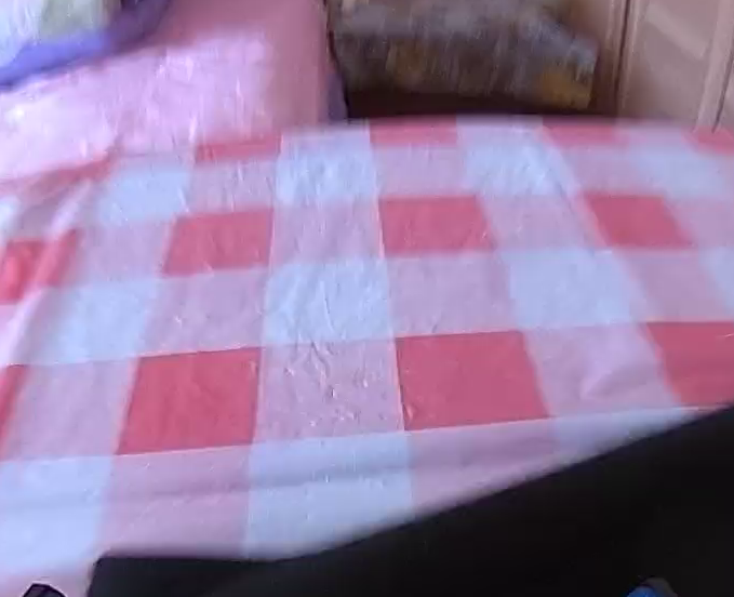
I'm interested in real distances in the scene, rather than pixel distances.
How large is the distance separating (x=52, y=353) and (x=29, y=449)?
0.06m

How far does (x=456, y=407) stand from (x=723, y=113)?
0.96m

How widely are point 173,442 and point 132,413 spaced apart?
0.03 meters

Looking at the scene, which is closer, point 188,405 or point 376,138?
point 188,405

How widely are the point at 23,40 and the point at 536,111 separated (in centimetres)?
99.6

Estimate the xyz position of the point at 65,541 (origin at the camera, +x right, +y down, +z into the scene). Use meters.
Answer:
(-0.108, 0.083, 0.209)

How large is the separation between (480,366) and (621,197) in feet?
0.53

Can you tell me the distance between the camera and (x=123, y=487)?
22.7cm

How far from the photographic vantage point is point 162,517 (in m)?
0.22

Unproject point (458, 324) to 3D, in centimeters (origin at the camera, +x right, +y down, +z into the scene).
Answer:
(3.9, 1.1, 28.5)

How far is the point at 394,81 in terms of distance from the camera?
132.6cm

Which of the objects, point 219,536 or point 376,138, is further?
point 376,138

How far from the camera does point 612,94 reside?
1370 mm

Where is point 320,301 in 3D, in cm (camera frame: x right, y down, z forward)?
(-2.1, 0.1, 30.0)

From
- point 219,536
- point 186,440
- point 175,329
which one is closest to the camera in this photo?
point 219,536

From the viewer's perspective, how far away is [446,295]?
299 mm

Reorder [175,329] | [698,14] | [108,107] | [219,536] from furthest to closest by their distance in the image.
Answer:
[698,14] > [108,107] > [175,329] > [219,536]

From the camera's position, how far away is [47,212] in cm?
37.9

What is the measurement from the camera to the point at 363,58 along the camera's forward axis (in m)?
1.30

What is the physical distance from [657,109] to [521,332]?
1.10 metres

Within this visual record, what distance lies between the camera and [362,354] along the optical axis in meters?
0.27

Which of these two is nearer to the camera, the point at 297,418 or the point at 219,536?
the point at 219,536

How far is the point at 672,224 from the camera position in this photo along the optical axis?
1.121 ft
